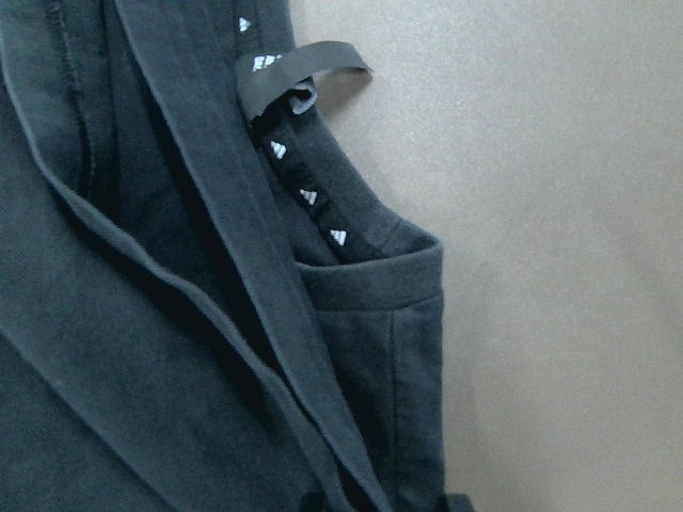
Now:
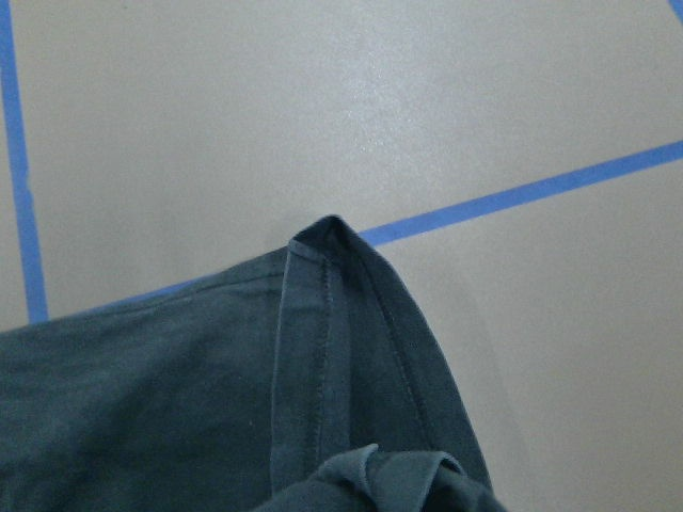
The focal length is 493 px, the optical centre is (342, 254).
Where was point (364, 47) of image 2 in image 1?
out of view
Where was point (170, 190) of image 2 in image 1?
out of view
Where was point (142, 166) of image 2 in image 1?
out of view
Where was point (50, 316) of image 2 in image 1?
out of view
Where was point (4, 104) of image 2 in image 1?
out of view
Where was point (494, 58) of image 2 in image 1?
out of view
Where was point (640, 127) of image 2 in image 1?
out of view
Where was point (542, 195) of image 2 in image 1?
out of view
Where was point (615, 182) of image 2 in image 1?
out of view
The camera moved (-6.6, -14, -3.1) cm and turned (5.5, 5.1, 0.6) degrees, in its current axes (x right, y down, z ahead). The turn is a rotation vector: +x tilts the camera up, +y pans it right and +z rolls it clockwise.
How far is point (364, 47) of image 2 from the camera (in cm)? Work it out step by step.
In image 1: out of view, so can't triangulate
Depth by eye: about 29.2 cm
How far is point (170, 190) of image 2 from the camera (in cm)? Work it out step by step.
In image 1: out of view, so can't triangulate
Depth by eye: about 26.4 cm
